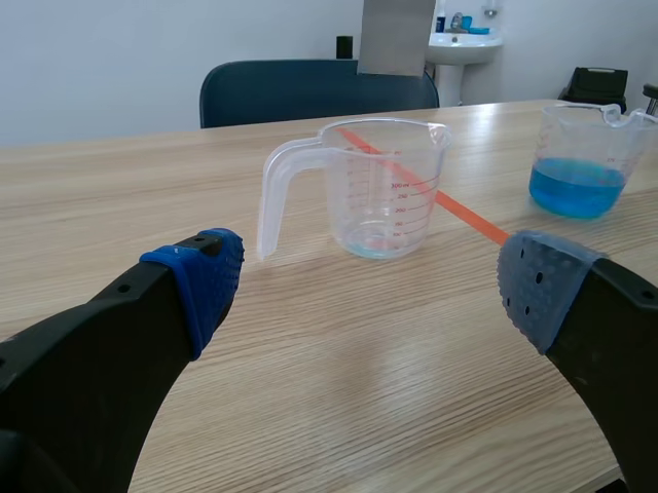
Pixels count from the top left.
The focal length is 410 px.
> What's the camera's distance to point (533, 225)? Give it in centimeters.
36.1 cm
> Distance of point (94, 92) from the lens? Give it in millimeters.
1151 mm
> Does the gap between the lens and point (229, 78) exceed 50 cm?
yes
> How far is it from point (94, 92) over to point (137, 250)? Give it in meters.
1.092 m
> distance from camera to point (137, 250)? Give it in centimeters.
31.6 cm
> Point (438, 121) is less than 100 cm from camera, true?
yes
